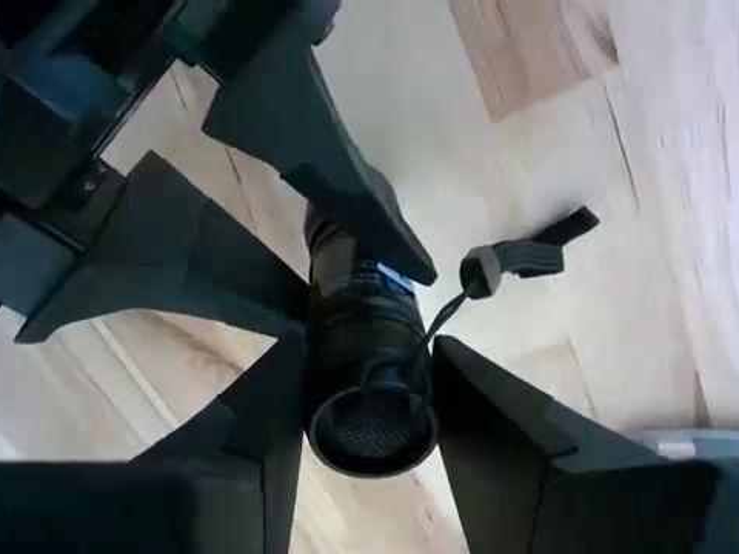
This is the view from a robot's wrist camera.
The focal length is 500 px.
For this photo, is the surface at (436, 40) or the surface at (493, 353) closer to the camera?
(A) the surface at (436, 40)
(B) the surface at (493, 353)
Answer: (A) the surface at (436, 40)
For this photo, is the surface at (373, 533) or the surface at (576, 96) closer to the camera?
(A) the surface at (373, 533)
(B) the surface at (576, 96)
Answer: (B) the surface at (576, 96)
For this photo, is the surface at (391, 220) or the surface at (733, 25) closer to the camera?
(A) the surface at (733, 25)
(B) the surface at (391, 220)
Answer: (B) the surface at (391, 220)
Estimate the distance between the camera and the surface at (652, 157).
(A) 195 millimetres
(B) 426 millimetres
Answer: (A) 195 millimetres
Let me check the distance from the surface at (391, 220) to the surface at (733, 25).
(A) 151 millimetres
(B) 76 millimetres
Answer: (A) 151 millimetres
